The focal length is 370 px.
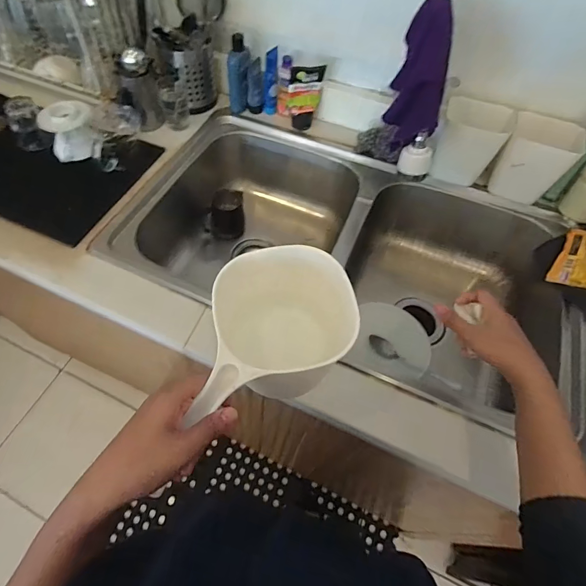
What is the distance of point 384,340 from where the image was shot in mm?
757

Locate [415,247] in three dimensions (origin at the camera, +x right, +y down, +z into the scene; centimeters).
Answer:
(28.6, -10.9, 89.9)

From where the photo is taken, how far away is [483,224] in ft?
2.647

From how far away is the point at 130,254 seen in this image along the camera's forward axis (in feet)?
2.163

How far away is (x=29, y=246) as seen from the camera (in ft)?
2.100

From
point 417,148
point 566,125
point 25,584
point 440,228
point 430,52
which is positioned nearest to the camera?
point 25,584

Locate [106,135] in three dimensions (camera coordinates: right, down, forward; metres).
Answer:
(-0.354, -0.299, 0.668)

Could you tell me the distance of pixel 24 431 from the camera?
1284 mm

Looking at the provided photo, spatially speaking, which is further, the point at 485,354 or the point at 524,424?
the point at 485,354

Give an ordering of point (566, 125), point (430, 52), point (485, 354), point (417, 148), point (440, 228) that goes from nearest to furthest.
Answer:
point (485, 354) < point (430, 52) < point (417, 148) < point (566, 125) < point (440, 228)

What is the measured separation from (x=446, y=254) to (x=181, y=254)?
0.602 m

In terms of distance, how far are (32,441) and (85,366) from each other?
0.968ft

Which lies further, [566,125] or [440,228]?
[440,228]

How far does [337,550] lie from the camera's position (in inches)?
19.02

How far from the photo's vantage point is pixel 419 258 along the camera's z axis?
90.4 centimetres

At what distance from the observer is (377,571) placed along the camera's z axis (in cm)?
46.4

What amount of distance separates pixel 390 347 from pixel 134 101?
73.2cm

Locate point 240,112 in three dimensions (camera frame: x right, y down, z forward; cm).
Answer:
(-12.7, -42.9, 85.7)

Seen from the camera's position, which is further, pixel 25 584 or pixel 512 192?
pixel 512 192

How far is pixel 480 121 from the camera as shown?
71.9cm

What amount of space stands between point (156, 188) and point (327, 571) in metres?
0.674

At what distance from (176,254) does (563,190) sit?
768 mm

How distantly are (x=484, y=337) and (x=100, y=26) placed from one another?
856 millimetres
